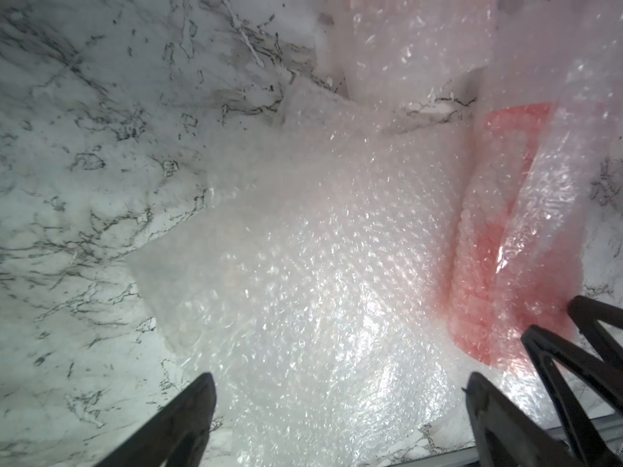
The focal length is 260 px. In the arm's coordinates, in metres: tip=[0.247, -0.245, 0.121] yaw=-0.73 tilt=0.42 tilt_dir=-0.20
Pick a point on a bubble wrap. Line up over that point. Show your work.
Bubble wrap: at (294, 289)
Spot straight below the gripper: (281, 274)
Offset right in the picture ≈ 0.008 m
Offset up in the picture ≈ -0.012 m
Picture right, in the arm's axes = (cos(yaw), sin(yaw)) = (cos(-0.73), sin(-0.73)) = (0.745, -0.667)
Picture up, in the arm's axes = (-sin(yaw), cos(yaw)) = (0.667, 0.745)
Move = offset right × picture right + offset up × picture up = 0.008 × (0.745, -0.667) + (-0.012) × (0.667, 0.745) = (-0.002, -0.014) m
New position = tip + move = (0.247, -0.245) + (-0.002, -0.014) = (0.245, -0.259) m
Distance to move = √((-0.002)² + (-0.014)²) = 0.014 m
Lined up before the move (within 0.02 m)? 0.014 < 0.02, so yes
